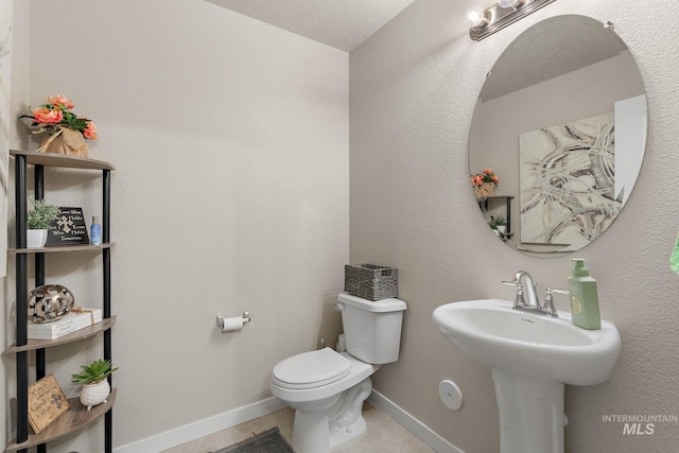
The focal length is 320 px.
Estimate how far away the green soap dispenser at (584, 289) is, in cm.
106.4
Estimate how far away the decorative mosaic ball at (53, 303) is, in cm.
135.4
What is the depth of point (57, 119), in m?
1.39
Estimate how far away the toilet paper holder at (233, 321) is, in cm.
189.4
